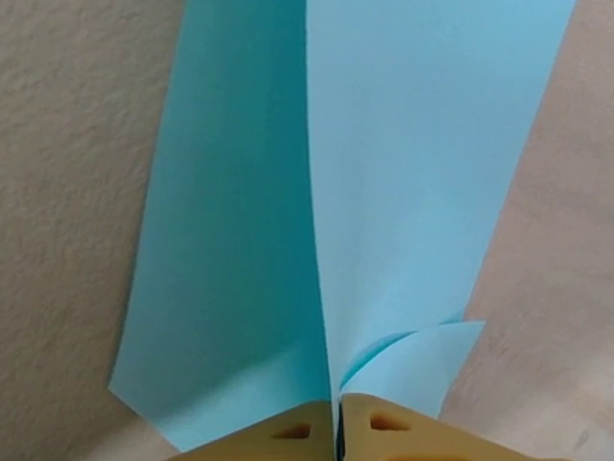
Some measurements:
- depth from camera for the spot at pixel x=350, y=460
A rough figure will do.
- roughly 3 inches
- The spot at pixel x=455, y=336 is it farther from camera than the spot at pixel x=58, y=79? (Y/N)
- Y
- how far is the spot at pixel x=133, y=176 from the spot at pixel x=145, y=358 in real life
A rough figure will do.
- roughly 1 inch
